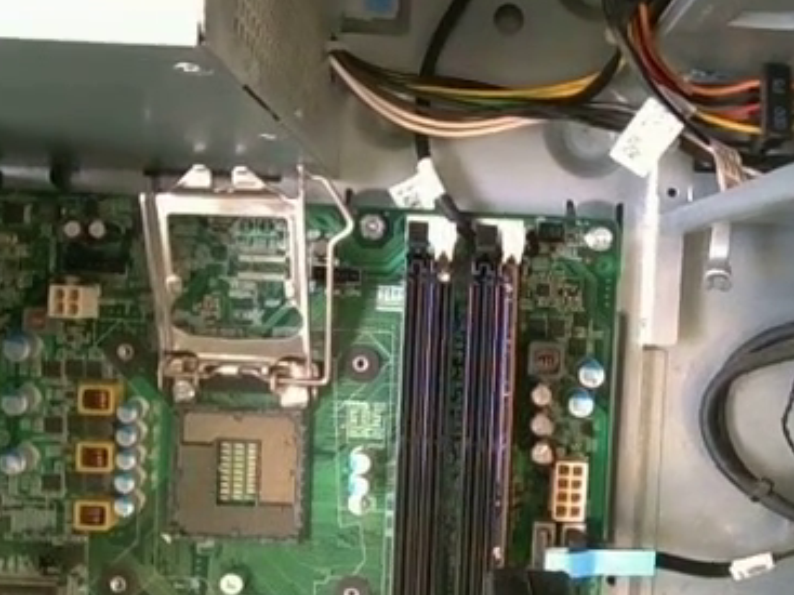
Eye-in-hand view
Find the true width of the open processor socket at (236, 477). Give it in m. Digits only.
0.040
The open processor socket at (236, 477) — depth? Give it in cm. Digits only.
27.2
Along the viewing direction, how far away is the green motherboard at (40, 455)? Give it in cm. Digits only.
27.0
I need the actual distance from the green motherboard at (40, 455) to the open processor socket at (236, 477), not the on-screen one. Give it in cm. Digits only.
6.3
